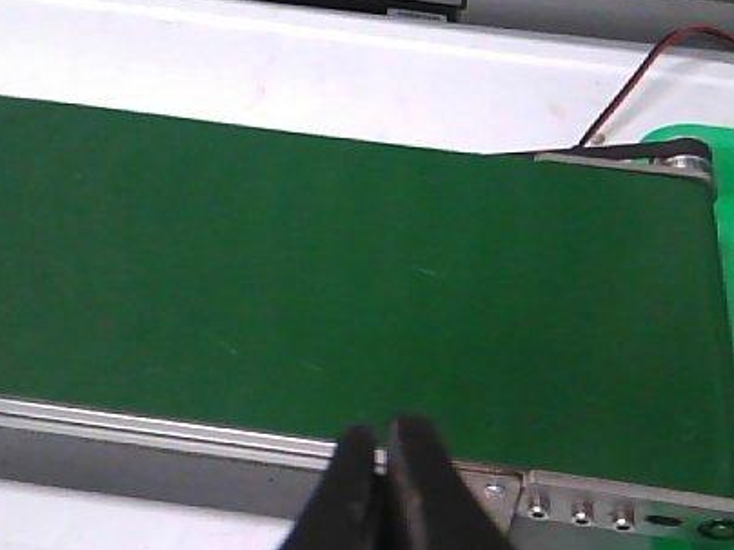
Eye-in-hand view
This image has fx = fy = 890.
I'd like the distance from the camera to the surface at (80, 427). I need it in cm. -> 31.5
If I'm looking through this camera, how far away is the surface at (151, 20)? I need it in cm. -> 54.8
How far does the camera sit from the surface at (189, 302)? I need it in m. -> 0.341
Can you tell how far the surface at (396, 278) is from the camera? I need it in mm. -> 351
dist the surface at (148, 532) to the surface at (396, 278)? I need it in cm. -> 14.0
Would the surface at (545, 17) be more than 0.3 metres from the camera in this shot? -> yep
